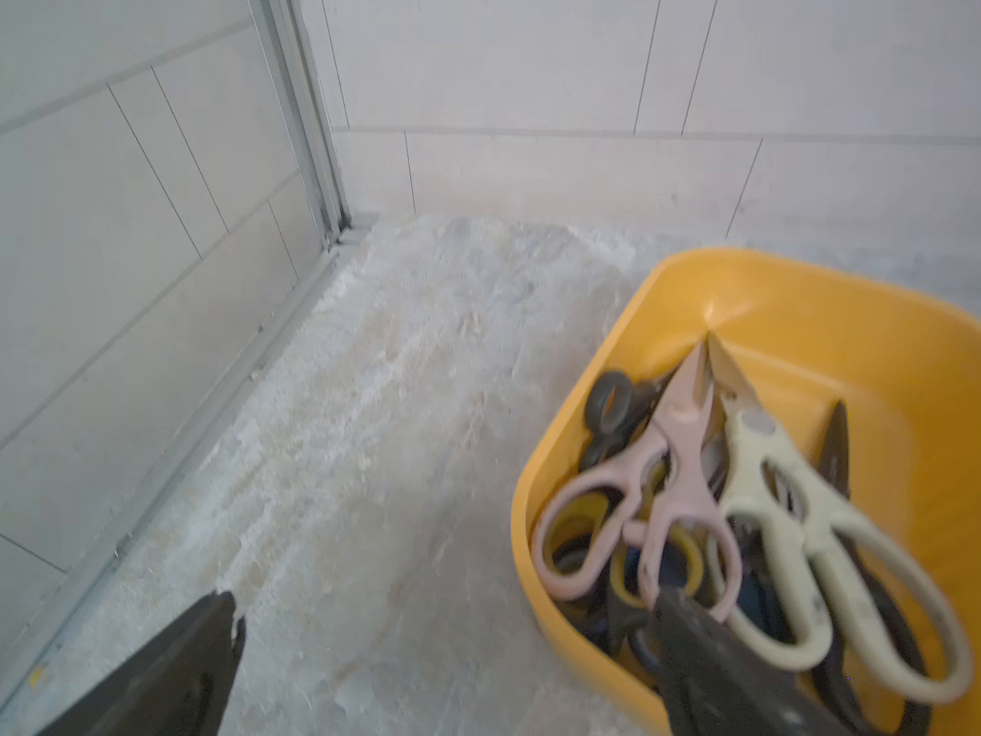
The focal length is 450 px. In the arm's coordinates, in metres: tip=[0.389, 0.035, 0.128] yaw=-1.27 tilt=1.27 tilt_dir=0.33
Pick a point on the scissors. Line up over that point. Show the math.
Scissors: at (682, 484)
Where the gripper would land: (473, 720)
Gap right in the picture: about 0.094 m
Gap up in the picture: about 0.068 m
Picture right, in the arm's axes = (cos(yaw), sin(yaw)) = (cos(-1.27), sin(-1.27)) = (0.296, -0.955)
Picture up, in the arm's axes = (-sin(yaw), cos(yaw)) = (0.955, 0.296)
Move = gap right * picture right + gap up * picture up = 0.094 * (0.296, -0.955) + 0.068 * (0.955, 0.296) = (0.093, -0.070) m
New position = tip + move = (0.389, 0.035) + (0.093, -0.070) = (0.482, -0.035) m
Distance to move = sqrt(0.093^2 + (-0.070)^2) = 0.116 m
Lined up already (within 0.02 m)? 0.116 >= 0.02, so no
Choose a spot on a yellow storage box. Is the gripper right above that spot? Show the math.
Yellow storage box: at (967, 386)
Where the gripper would land: (473, 720)
Gap right in the picture: about 0.248 m
Gap up in the picture: about 0.114 m
Picture right, in the arm's axes = (cos(yaw), sin(yaw)) = (cos(-1.27), sin(-1.27)) = (0.296, -0.955)
Picture up, in the arm's axes = (-sin(yaw), cos(yaw)) = (0.955, 0.296)
Move = gap right * picture right + gap up * picture up = 0.248 * (0.296, -0.955) + 0.114 * (0.955, 0.296) = (0.182, -0.203) m
New position = tip + move = (0.389, 0.035) + (0.182, -0.203) = (0.571, -0.168) m
Distance to move = sqrt(0.182^2 + (-0.203)^2) = 0.273 m
Lined up (within 0.02 m)? 0.273 >= 0.02, so no
